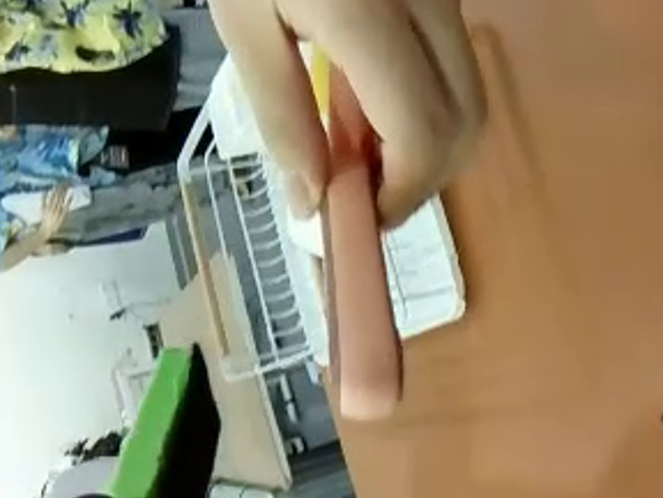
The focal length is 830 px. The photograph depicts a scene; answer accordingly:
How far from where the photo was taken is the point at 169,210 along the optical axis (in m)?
4.302

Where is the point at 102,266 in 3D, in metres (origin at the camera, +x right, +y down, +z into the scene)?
(-1.660, 0.146, 5.906)

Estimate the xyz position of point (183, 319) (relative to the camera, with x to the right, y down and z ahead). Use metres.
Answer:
(-0.484, 0.231, 2.687)

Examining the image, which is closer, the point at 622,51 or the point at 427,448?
the point at 622,51

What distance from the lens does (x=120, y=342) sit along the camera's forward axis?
19.191 feet

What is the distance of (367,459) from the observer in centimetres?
107.3

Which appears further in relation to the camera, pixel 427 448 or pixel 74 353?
pixel 74 353

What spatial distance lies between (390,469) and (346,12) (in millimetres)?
823

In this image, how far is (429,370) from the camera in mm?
864

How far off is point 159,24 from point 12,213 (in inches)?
36.90

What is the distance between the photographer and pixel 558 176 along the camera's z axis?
615 mm

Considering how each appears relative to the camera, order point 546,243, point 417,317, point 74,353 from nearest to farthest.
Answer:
point 546,243, point 417,317, point 74,353

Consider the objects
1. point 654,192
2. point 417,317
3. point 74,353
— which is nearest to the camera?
point 654,192

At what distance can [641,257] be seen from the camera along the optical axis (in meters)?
0.545

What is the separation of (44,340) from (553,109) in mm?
5559

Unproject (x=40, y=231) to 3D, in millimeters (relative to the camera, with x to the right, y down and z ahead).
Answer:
(-953, -40, 2623)

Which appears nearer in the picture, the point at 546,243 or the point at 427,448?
the point at 546,243

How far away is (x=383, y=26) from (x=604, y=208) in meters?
0.352

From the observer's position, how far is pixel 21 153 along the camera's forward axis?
8.098ft

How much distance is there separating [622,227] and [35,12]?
5.557 ft

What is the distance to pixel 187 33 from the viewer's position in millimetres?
2032

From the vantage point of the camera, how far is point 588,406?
2.072ft

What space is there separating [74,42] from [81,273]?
4.184 meters
